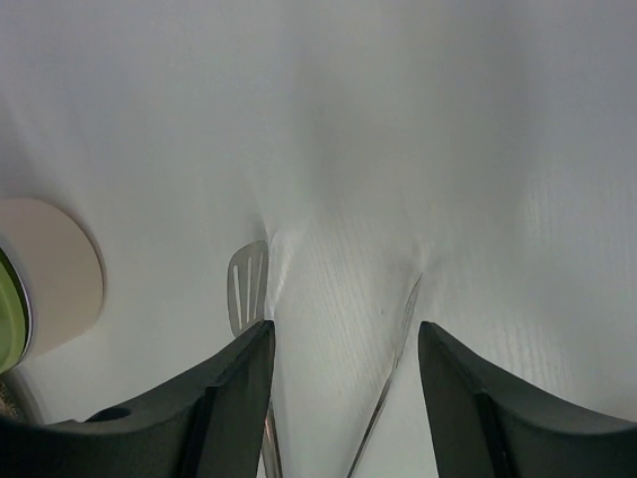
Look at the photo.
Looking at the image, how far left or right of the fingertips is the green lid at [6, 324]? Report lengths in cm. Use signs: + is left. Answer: 20.7
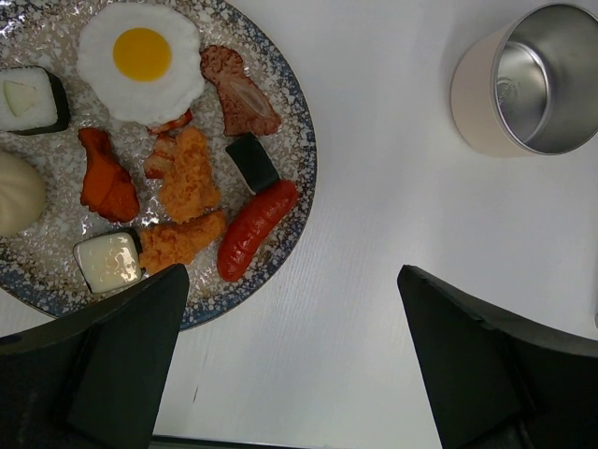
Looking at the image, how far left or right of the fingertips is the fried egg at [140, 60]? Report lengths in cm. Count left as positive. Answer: 11.3
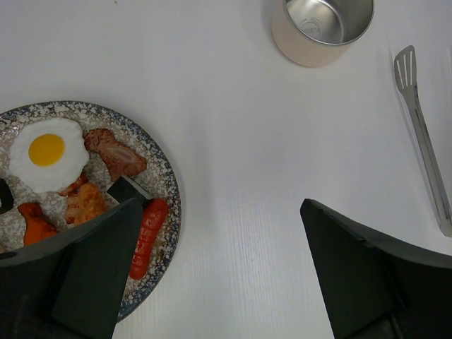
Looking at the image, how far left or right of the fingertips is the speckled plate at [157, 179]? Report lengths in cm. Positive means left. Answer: 8.4
